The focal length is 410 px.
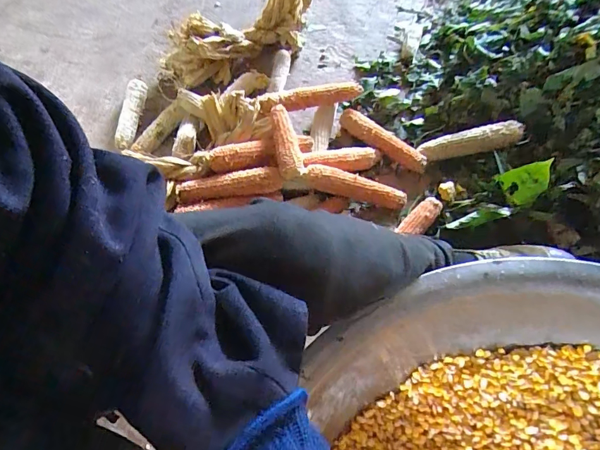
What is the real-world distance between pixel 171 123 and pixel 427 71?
0.552 meters

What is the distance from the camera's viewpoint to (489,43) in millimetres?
836

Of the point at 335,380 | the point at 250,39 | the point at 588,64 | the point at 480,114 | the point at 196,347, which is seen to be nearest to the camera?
the point at 196,347

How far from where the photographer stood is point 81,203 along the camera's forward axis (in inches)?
7.65

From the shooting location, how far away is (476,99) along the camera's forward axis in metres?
0.783

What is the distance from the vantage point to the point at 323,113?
0.807m

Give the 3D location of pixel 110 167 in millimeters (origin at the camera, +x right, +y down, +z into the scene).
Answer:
(-113, -34, 240)

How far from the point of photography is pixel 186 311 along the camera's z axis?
213 mm

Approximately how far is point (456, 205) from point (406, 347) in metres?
0.294

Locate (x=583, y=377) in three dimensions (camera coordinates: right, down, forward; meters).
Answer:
(0.339, 0.183, 0.505)

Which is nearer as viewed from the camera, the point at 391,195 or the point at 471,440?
the point at 471,440

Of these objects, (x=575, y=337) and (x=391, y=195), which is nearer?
(x=575, y=337)

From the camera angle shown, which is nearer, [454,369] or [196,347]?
[196,347]

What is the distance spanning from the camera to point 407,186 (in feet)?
2.471

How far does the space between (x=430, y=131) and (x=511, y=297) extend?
0.401 m

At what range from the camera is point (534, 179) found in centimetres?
62.2

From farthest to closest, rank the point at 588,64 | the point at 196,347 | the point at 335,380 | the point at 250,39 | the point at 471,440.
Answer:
the point at 250,39
the point at 588,64
the point at 471,440
the point at 335,380
the point at 196,347

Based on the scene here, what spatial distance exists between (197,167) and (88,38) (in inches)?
22.74

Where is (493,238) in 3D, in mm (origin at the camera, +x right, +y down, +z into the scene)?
(316, 22, 685)

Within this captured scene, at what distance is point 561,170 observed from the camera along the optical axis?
648 mm

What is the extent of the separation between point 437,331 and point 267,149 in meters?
0.388

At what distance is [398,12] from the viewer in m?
1.070

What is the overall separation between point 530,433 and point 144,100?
2.724 feet
